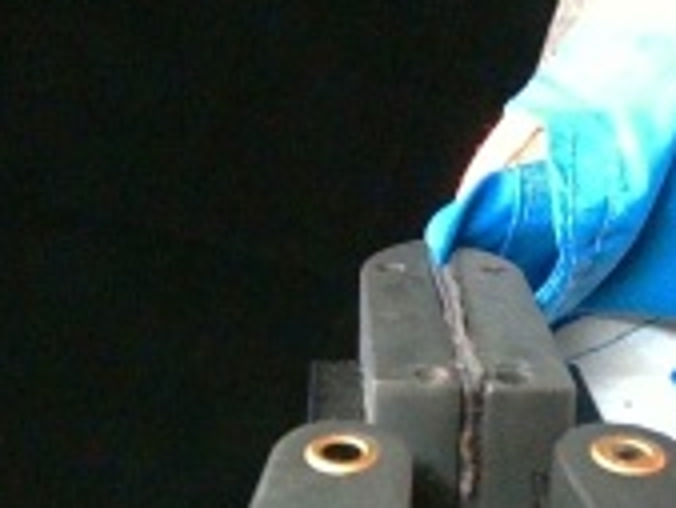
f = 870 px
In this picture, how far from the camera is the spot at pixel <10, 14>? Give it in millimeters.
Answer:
1017 mm.
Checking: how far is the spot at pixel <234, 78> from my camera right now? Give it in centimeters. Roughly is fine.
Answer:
112 cm.
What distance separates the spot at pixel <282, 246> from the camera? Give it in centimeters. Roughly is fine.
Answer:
121 cm.
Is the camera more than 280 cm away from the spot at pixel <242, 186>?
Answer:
No.
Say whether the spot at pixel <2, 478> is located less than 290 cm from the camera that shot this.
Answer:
Yes.
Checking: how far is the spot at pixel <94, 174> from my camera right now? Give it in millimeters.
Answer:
1104 mm.
